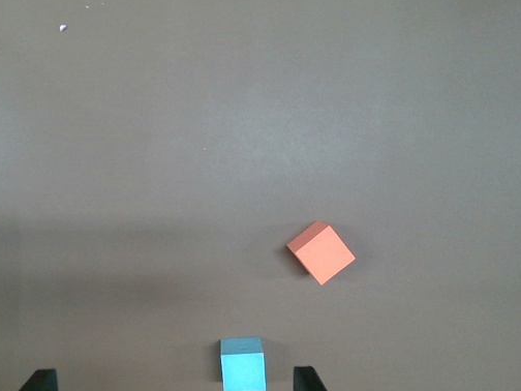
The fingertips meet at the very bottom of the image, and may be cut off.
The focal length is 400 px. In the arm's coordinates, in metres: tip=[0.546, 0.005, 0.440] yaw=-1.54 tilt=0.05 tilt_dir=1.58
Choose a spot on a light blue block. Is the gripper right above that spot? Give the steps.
Light blue block: at (243, 355)
Going straight down, the gripper lands at: (207, 233)
Error right in the image ≈ 0.051 m
Error up in the image ≈ -0.170 m
Image right, in the arm's axes = (cos(yaw), sin(yaw)) = (cos(-1.54), sin(-1.54)) = (0.031, -1.000)
Image up, in the arm's axes = (-sin(yaw), cos(yaw)) = (1.000, 0.031)
Move = error right × image right + error up × image up = 0.051 × (0.031, -1.000) + (-0.170) × (1.000, 0.031) = (-0.168, -0.056) m
Goal = tip + move = (0.546, 0.005) + (-0.168, -0.056) = (0.378, -0.051) m
Length of the move = √((-0.168)² + (-0.056)²) = 0.177 m
Lined up (within 0.02 m)? 0.177 ≥ 0.02, so no
